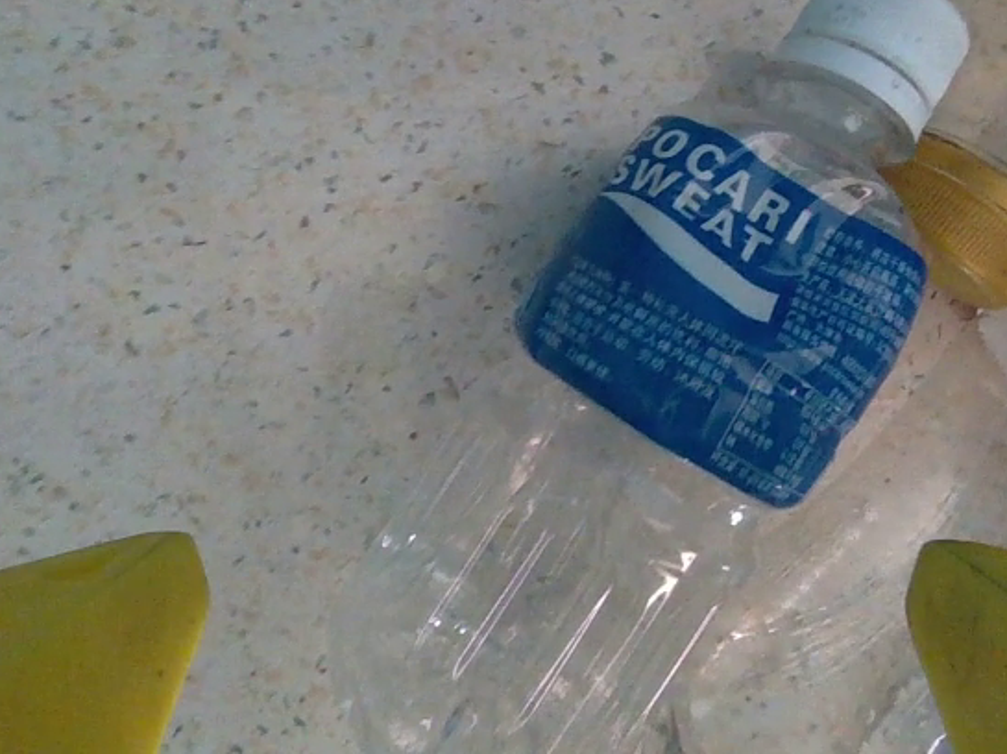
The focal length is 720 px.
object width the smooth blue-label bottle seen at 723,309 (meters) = 0.05
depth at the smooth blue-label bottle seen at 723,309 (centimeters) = 11
